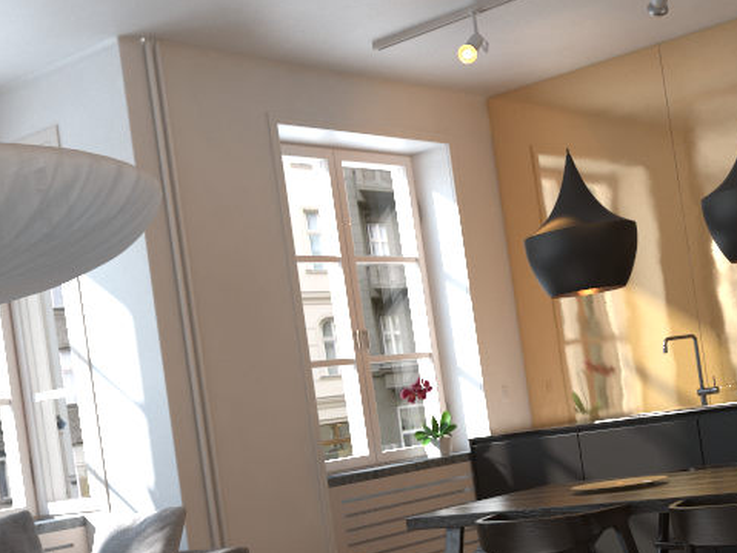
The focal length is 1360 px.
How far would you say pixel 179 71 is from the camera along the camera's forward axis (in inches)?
237

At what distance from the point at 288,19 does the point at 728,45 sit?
8.13 feet

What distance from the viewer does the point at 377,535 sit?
6518 mm

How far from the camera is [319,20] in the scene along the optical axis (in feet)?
19.7

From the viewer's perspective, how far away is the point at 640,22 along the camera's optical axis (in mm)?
6920

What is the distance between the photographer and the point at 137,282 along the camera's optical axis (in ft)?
18.7

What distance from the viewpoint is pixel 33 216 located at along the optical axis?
2.61m

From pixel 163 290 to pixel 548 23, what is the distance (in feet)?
7.60

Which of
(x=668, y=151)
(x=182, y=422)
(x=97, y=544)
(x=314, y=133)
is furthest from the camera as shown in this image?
(x=668, y=151)

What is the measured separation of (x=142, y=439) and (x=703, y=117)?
342 cm

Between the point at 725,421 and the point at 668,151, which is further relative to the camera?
the point at 668,151

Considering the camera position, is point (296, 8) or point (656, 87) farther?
point (656, 87)

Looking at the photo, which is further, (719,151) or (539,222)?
(539,222)

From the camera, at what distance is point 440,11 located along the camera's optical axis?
618 cm

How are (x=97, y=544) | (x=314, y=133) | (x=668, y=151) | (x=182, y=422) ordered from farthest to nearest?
(x=668, y=151) → (x=314, y=133) → (x=182, y=422) → (x=97, y=544)

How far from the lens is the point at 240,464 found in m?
5.87

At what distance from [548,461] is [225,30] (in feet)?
8.90

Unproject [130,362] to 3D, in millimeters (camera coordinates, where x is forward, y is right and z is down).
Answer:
(5731, -1015, 365)

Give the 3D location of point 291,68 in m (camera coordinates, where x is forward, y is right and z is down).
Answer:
(6.64, -0.37, -0.99)

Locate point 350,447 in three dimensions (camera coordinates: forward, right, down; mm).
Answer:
(51711, -700, 6518)

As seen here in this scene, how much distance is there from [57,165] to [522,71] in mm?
5224

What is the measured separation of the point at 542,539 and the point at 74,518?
95.9 inches

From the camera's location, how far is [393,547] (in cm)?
659
